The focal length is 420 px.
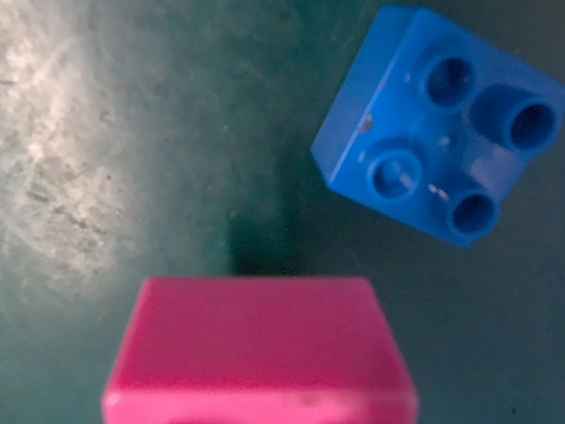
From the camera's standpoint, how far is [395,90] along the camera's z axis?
7.0 centimetres

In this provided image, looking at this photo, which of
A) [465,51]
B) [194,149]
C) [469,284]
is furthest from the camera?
[469,284]

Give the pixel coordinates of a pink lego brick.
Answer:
[260, 412]

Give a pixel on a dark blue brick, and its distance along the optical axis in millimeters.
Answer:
[445,129], 73 millimeters

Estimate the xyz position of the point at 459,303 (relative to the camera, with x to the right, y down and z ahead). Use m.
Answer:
(0.045, 0.022, 0.113)

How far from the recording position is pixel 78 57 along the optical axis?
0.078 m

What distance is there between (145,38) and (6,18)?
2.6 centimetres

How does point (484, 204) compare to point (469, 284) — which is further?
point (469, 284)

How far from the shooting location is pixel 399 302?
0.111m

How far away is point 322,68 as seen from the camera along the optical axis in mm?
86

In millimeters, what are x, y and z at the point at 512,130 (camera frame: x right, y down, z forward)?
(38, -13, 73)

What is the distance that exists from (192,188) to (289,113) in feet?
0.086

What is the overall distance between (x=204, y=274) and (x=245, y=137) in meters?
0.033

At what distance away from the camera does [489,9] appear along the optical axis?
8.5 centimetres

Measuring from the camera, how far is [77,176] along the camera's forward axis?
8.7 centimetres

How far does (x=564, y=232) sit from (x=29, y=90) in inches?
4.92

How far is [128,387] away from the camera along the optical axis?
0.174 ft

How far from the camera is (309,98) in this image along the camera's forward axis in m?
0.088

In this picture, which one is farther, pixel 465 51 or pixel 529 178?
pixel 529 178
